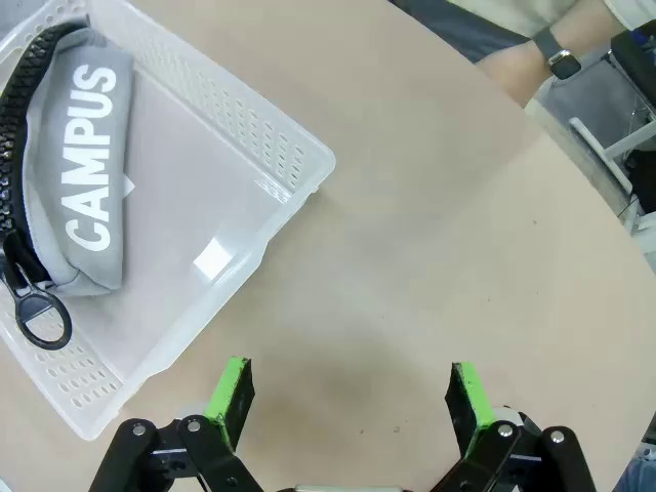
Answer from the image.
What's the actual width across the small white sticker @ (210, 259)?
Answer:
2.4 centimeters.
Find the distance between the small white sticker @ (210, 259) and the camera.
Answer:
25.7 centimeters.
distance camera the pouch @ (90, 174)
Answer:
23.1 centimeters.
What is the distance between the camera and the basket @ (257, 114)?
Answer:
21.1 centimeters.
